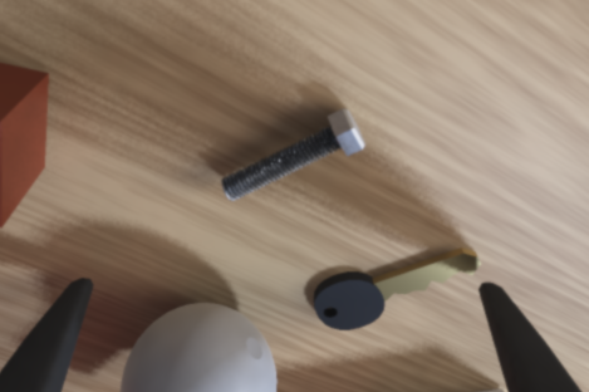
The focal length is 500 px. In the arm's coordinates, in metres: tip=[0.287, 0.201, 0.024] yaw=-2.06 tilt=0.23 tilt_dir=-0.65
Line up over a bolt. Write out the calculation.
Bolt: pixel (297, 156)
Going straight down, the gripper lands at: (284, 269)
Error right in the image ≈ 0.003 m
Error up in the image ≈ 0.040 m
Image right, in the arm's axes = (cos(yaw), sin(yaw)) = (cos(-2.06), sin(-2.06)) = (-0.470, -0.883)
Image up, in the arm's axes = (-sin(yaw), cos(yaw)) = (0.883, -0.470)
Move = error right × image right + error up × image up = 0.003 × (-0.470, -0.883) + 0.040 × (0.883, -0.470) = (0.034, -0.021) m
Goal = tip + move = (0.287, 0.201) + (0.034, -0.021) = (0.321, 0.180) m
Length of the move = √(0.034² + (-0.021)²) = 0.040 m
Lined up already (within 0.02 m)? 0.040 ≥ 0.02, so no
